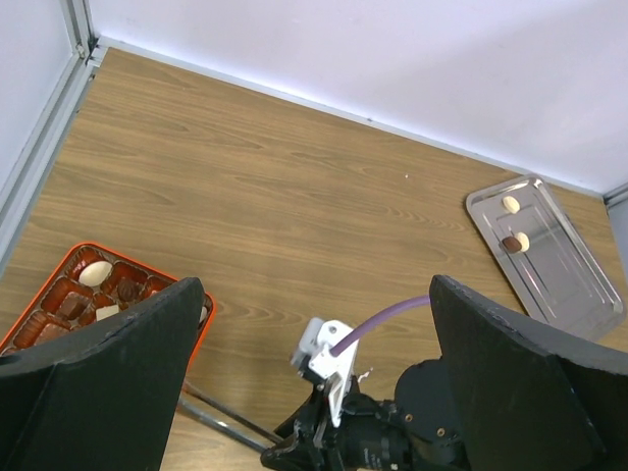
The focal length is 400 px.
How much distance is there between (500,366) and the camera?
0.300 feet

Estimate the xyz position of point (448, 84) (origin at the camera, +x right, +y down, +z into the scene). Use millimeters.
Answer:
(243, -274, 715)

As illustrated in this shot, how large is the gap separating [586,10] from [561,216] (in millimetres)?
423

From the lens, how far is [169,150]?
0.620 m

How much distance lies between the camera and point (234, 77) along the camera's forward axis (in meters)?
0.721

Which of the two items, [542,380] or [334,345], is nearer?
[542,380]

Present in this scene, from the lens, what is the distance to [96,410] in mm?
82

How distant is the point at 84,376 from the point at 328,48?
0.685 meters

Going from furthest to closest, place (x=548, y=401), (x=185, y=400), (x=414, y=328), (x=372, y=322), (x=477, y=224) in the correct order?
1. (x=477, y=224)
2. (x=414, y=328)
3. (x=185, y=400)
4. (x=372, y=322)
5. (x=548, y=401)

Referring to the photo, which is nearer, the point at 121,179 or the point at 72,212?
the point at 72,212

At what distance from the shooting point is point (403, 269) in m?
0.672

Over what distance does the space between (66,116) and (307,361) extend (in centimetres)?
54.4

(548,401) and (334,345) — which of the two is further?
(334,345)

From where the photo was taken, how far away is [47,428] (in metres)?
0.068

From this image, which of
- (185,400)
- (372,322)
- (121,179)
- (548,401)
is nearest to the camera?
(548,401)

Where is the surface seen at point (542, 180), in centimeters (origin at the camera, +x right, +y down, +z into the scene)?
(51.5, -12.3, 88.2)

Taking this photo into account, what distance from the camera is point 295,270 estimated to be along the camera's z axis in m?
0.606

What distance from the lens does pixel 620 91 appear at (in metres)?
0.701

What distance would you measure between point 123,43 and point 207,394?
0.586 meters

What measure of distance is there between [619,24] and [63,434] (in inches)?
31.82

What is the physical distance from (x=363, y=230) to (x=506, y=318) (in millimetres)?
581

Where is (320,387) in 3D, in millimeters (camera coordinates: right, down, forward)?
(5, 122, 318)

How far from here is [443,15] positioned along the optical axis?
0.599m
